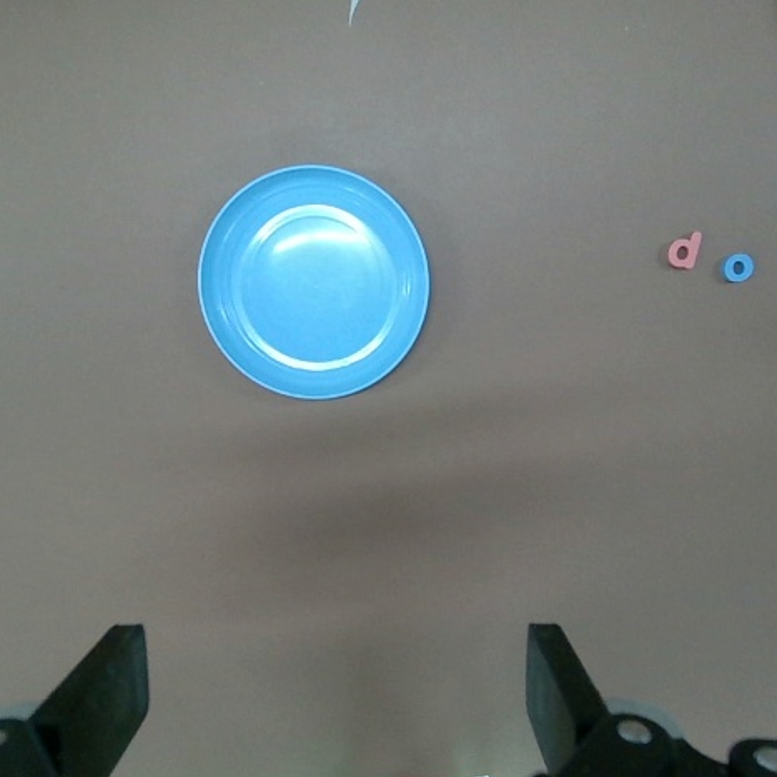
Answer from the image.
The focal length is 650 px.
1. Self-check: in my camera frame, up or down to aim at the blue plate at (316, 280)? Answer in a sentence.
Shift up, then it points at the blue plate at (316, 280).
